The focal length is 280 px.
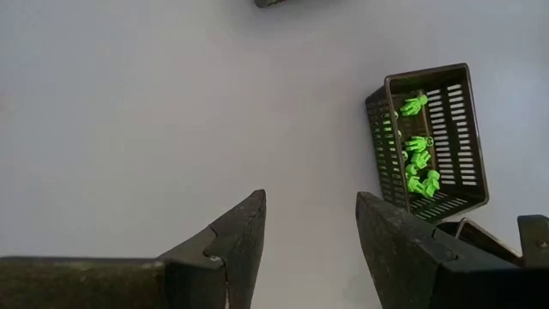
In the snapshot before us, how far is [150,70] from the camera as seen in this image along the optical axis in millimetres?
247

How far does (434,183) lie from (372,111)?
12.1cm

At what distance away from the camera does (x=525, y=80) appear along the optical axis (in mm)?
403

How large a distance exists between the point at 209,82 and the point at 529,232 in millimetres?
295

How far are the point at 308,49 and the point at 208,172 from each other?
0.165m

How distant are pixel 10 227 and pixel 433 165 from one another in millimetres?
426

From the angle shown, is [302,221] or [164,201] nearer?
[164,201]

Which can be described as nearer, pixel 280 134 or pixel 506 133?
pixel 280 134

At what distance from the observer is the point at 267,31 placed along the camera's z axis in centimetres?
28.0

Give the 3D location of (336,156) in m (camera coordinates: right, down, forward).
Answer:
(0.066, -0.001, 0.308)

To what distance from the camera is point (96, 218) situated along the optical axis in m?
0.236

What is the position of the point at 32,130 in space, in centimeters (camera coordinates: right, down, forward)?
(-19.6, -2.2, 22.0)

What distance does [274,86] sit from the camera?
0.932 feet

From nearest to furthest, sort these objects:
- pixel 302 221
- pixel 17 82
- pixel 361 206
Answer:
1. pixel 361 206
2. pixel 17 82
3. pixel 302 221

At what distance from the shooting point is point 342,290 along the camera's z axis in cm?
31.5

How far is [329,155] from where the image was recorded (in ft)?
1.003

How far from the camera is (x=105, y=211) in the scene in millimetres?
238

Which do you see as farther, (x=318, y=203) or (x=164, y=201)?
(x=318, y=203)

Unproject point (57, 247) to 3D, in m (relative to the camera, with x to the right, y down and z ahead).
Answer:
(-0.181, 0.075, 0.227)

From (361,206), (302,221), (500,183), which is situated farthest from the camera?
(500,183)

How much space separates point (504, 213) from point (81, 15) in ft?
1.825

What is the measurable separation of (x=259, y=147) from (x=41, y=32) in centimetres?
20.3

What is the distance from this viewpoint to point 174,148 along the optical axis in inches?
10.05
